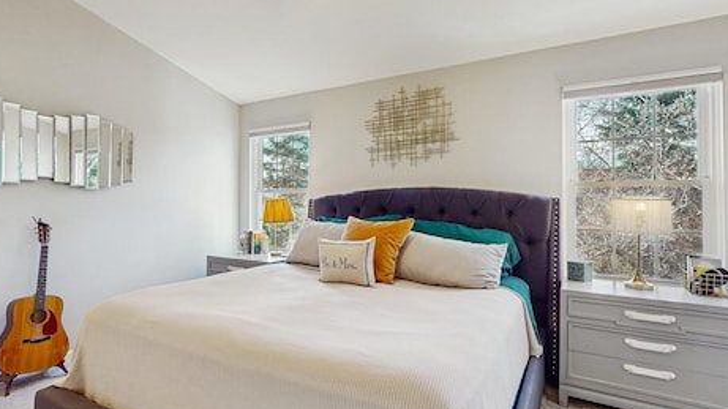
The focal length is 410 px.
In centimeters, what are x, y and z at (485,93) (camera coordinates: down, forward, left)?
(-81, 304, -89)

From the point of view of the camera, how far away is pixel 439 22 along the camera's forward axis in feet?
8.79

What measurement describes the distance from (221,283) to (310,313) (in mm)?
711

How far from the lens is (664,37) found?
250 centimetres

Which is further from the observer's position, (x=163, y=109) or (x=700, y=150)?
(x=163, y=109)

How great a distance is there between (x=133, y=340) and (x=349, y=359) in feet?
2.97

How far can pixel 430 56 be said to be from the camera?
308cm

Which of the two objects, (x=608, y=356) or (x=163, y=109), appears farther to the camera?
(x=163, y=109)

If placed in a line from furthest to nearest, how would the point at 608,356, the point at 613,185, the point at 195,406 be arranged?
the point at 613,185
the point at 608,356
the point at 195,406

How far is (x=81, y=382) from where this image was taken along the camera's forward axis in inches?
65.6

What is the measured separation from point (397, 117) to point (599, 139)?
1471mm

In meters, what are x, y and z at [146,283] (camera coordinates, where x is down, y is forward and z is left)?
(0.67, 3.42, 1.85)

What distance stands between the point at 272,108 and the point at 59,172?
192cm

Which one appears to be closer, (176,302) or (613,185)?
(176,302)

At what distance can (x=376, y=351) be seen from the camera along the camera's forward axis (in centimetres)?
119

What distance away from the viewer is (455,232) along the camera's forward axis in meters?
2.77

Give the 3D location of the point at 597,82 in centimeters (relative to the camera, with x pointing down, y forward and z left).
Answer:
(-77, 264, -148)

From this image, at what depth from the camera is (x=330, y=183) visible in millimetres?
3736

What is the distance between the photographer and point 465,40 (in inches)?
112

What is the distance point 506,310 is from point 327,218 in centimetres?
196

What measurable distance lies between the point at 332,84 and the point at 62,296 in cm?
266

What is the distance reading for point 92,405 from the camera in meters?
1.55

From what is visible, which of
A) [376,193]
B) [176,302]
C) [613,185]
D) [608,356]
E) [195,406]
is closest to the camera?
[195,406]
